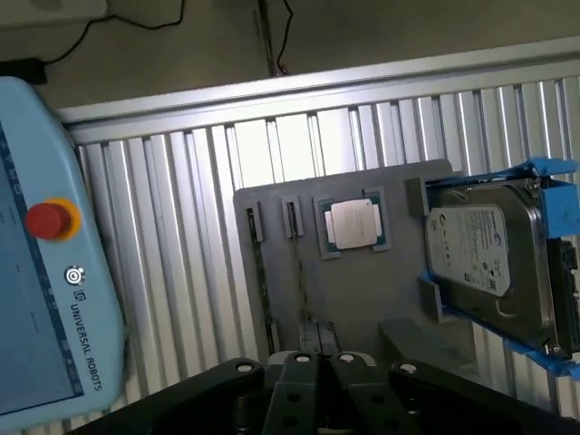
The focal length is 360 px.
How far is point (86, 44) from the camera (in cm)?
118.4
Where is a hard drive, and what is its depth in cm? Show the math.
Position in the image: (494, 258)
Edges: (496, 181), (507, 336)
Apparent size = √((507 - 496)² + (336 - 181)²) = 155 px
Actual size ≈ 10.0 cm
Distance = focal length · actual size / apparent size = 360 · 10.0 / 155 = 23.2 cm
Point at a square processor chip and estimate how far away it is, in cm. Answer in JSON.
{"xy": [353, 224], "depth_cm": 32.1}
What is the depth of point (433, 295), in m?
0.304
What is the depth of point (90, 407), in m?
0.313
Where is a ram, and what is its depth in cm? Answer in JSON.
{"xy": [264, 290], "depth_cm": 33.3}
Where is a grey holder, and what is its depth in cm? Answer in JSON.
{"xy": [381, 300], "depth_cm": 33.7}
